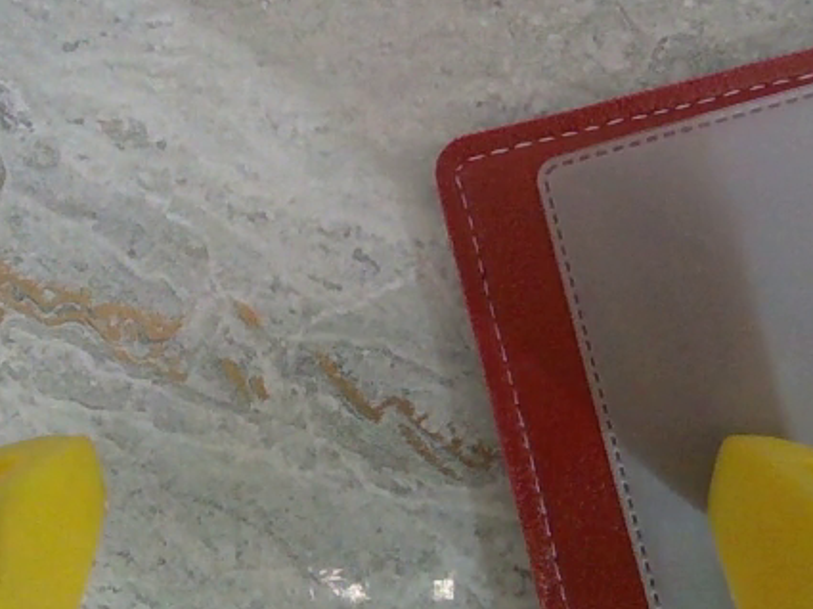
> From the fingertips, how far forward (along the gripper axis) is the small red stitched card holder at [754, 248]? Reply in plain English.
About 1.8 cm along the axis.
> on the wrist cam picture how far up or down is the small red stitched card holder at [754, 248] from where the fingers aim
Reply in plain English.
Shift 2.3 cm up to line up.
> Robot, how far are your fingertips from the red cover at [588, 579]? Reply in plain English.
It measures 3.2 cm.
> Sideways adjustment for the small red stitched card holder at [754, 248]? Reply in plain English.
Roughly 4.6 cm right.
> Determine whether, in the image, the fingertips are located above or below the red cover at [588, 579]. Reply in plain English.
In the image, the fingertips are above the red cover at [588, 579].
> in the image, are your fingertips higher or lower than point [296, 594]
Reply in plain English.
The fingertips are higher in the image.
